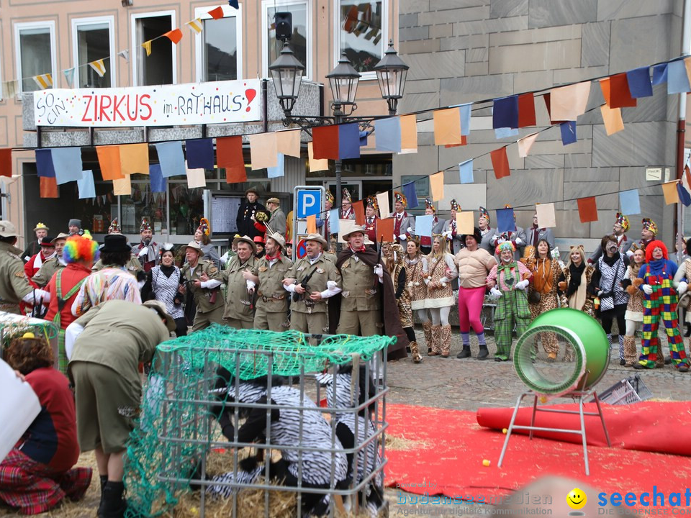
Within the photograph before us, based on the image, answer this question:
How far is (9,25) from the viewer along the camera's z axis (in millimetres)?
19711

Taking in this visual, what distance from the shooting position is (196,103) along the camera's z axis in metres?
16.7

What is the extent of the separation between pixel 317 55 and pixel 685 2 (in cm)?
755

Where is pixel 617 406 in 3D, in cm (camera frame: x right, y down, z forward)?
(243, 132, 710)

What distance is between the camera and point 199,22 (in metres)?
17.4

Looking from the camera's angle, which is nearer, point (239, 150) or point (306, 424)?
point (306, 424)

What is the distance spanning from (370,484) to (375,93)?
518 inches

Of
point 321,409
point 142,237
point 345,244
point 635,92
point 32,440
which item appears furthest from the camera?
point 142,237

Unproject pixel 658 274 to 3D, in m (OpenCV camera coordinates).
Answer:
(4.02, 0.20, 10.21)

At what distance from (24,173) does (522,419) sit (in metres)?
16.2

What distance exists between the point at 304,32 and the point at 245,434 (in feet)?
47.6

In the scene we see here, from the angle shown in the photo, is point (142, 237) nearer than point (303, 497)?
No

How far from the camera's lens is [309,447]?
427cm

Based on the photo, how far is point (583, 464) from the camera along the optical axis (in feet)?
19.7

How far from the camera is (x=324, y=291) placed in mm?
9781

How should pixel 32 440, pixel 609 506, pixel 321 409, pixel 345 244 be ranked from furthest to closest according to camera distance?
pixel 345 244 > pixel 32 440 > pixel 321 409 > pixel 609 506

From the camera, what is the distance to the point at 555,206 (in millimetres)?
14246

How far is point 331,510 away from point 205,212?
14.2 m

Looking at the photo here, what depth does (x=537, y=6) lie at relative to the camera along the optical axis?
46.7 ft

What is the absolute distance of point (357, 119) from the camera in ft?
34.5

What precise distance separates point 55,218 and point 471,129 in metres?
11.6

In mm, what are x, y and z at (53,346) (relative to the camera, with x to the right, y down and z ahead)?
(-2208, 662, 6006)

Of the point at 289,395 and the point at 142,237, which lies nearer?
the point at 289,395
